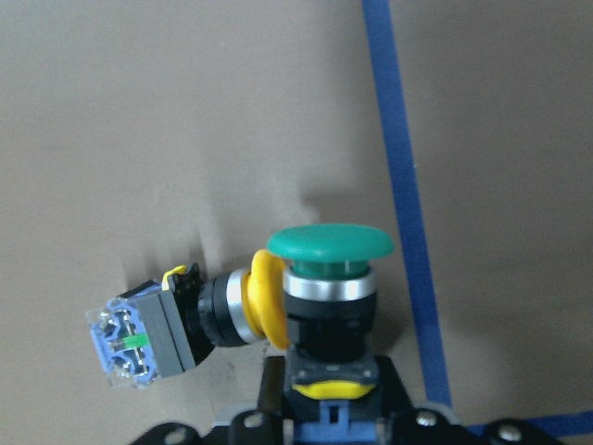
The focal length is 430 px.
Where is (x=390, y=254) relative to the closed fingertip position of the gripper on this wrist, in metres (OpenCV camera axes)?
(0.025, -0.045, 0.017)

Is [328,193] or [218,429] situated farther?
[328,193]

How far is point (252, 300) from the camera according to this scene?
0.153 m

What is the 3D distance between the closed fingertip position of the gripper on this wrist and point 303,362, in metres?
0.036

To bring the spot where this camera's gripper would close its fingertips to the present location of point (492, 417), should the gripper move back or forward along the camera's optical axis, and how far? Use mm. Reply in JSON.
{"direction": "forward", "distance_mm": 20}

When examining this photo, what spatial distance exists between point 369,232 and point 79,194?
5.22 inches

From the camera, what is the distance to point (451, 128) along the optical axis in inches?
6.63

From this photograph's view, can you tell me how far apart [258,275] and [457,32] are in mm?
119

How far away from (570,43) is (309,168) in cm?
10.9

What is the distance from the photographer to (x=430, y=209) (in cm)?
17.3

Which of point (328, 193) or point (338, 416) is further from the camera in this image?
point (328, 193)

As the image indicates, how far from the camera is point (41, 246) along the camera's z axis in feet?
0.644

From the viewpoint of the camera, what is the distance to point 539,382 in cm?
17.6

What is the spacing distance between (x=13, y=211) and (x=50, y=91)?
58 millimetres

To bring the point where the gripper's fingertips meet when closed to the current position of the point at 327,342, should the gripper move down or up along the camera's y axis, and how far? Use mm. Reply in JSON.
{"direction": "up", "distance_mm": 22}

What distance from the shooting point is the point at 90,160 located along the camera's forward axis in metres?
0.188

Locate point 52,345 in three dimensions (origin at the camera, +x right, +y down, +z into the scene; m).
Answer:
(-0.117, 0.058, 0.202)

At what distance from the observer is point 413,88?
0.168m

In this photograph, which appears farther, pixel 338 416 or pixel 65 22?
pixel 65 22

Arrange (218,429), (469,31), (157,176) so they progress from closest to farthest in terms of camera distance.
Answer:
1. (218,429)
2. (469,31)
3. (157,176)

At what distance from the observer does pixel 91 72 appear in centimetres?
18.3

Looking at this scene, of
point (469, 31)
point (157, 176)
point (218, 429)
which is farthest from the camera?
point (157, 176)

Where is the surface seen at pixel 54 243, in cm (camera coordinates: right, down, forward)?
(-11.2, 1.0, 19.5)

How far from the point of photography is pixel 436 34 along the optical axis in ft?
0.541

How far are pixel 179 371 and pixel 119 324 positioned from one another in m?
0.030

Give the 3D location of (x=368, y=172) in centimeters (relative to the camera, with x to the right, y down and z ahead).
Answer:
(2.8, -2.0, 17.4)

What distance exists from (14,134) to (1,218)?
3.9cm
